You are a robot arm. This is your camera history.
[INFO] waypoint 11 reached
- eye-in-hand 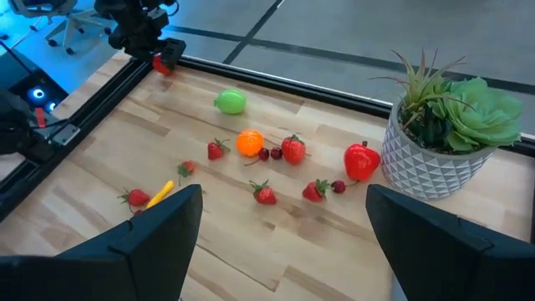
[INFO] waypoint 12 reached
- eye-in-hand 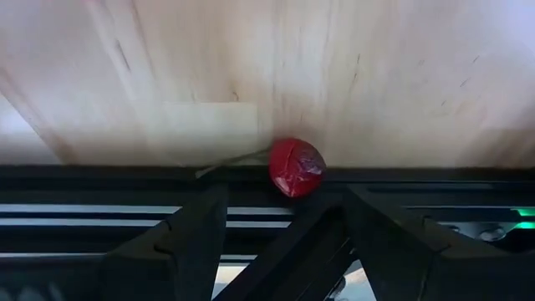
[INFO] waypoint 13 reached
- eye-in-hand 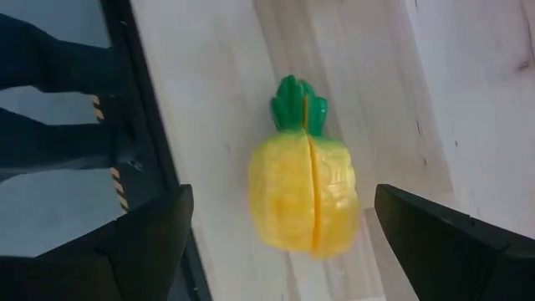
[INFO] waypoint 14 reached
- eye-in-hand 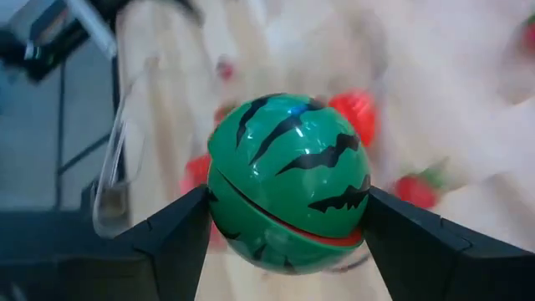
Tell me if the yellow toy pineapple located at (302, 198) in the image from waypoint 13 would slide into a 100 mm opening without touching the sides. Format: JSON {"estimate": true}
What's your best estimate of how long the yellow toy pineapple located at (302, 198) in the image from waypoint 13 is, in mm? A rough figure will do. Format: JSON {"estimate_mm": 80}
